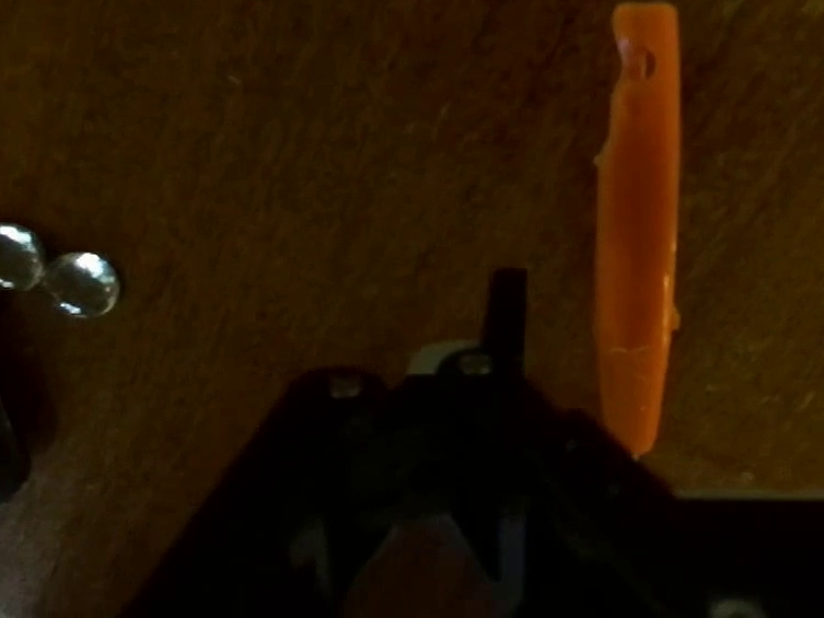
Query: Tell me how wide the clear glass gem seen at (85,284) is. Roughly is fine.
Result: I'd say 19 mm.
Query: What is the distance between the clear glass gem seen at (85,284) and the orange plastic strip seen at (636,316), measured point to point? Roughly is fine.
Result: It's about 150 mm.
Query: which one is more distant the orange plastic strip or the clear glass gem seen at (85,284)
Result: That would be the clear glass gem.
